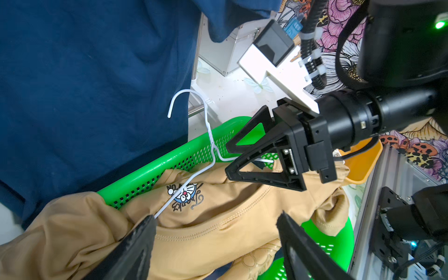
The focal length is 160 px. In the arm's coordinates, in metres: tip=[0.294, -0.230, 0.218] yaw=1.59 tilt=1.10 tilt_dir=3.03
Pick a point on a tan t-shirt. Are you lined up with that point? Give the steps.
Tan t-shirt: at (242, 201)
Where the gripper would land if lowered vertically: (196, 238)
Gap right in the picture ≈ 0.061 m
Gap up in the picture ≈ 0.044 m
Picture right, in the arm's axes = (cos(yaw), sin(yaw)) = (cos(1.59), sin(1.59)) = (-0.019, 1.000)
Picture up, in the arm's axes = (-sin(yaw), cos(yaw)) = (-1.000, -0.019)
Move = gap right × picture right + gap up × picture up = 0.061 × (-0.019, 1.000) + 0.044 × (-1.000, -0.019) = (-0.045, 0.060) m
Goal = tip + move = (0.294, -0.230) + (-0.045, 0.060) = (0.249, -0.170) m
Distance to move = √((-0.045)² + 0.060²) = 0.075 m
Lined up (within 0.02 m)? 0.075 ≥ 0.02, so no
